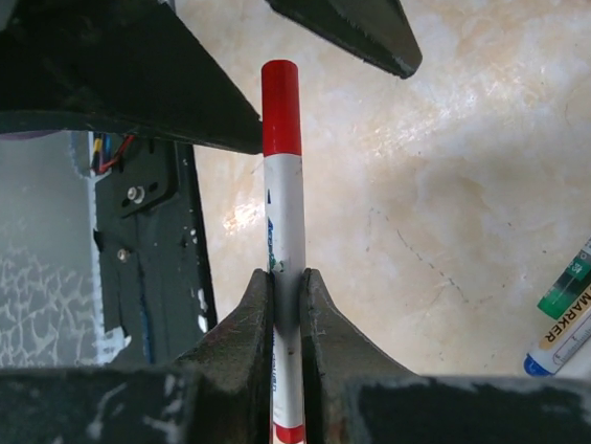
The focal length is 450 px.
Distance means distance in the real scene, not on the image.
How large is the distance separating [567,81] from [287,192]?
0.458 feet

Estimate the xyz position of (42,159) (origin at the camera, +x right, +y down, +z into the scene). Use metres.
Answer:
(-0.264, -0.065, 0.474)

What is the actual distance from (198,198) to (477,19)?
214 millimetres

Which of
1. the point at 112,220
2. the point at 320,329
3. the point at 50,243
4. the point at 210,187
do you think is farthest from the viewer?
the point at 50,243

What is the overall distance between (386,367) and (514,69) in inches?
7.13

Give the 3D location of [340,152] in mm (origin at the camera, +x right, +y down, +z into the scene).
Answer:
(26, -40, 258)

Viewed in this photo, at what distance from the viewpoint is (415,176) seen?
0.749 feet

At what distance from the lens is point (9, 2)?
0.12 metres

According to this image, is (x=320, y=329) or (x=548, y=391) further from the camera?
(x=320, y=329)

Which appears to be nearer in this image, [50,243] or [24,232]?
[50,243]

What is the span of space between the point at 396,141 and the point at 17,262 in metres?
0.43

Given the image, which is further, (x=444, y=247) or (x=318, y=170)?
(x=318, y=170)

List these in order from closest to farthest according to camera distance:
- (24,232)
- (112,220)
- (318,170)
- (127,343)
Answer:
(318,170), (127,343), (112,220), (24,232)

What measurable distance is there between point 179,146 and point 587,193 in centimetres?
26.9

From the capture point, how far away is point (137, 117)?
143 mm

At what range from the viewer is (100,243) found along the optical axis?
0.38 metres

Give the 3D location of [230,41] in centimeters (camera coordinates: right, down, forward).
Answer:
(-4.7, -13.1, 32.8)

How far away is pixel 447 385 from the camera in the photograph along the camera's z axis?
1.30 inches

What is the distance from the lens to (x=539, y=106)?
0.646ft

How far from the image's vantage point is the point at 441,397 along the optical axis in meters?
0.03

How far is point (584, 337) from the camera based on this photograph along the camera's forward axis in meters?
0.17

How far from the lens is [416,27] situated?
23.8 centimetres

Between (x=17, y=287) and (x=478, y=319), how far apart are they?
0.46 metres
